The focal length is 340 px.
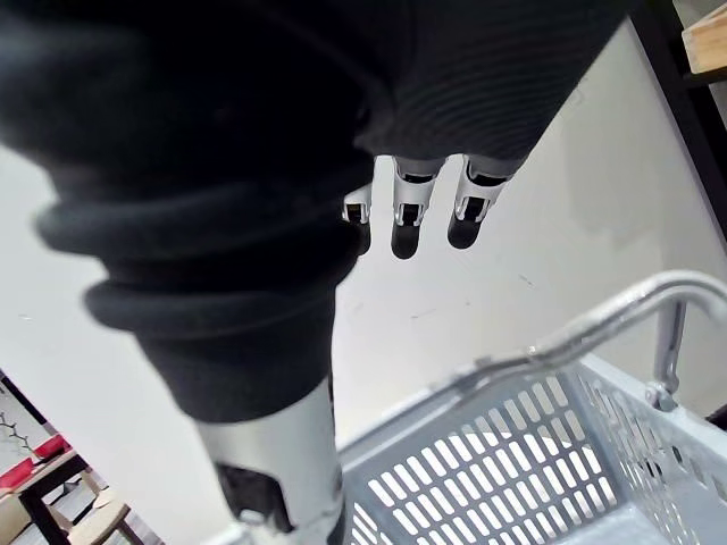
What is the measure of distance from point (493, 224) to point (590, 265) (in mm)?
133

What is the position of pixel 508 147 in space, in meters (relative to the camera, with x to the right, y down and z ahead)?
(0.039, -0.035, 0.087)

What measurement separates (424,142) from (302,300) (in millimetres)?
44

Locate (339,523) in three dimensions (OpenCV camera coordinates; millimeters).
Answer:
(-5, 75, 107)

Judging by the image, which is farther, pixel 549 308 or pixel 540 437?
pixel 549 308

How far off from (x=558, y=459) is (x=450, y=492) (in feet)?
0.343

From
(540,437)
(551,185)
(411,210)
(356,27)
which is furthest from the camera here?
(551,185)

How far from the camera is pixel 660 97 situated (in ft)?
1.253

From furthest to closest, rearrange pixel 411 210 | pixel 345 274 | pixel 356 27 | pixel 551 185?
pixel 551 185
pixel 411 210
pixel 345 274
pixel 356 27

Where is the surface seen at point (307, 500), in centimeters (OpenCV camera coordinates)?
(-1.3, 5.8, 9.3)

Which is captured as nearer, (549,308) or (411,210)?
(411,210)

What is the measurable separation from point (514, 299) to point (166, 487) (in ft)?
1.845

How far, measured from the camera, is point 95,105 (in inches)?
1.71

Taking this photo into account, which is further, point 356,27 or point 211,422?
point 211,422

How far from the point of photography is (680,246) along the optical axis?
41.8 centimetres

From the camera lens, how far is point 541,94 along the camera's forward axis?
72 millimetres

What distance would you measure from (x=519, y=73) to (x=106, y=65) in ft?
0.220

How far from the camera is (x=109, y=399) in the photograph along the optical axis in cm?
47.5

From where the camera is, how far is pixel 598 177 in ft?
1.330

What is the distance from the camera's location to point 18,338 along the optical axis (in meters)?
0.456

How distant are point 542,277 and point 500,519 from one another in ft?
0.912

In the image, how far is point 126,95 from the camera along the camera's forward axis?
43 mm

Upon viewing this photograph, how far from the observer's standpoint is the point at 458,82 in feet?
0.205
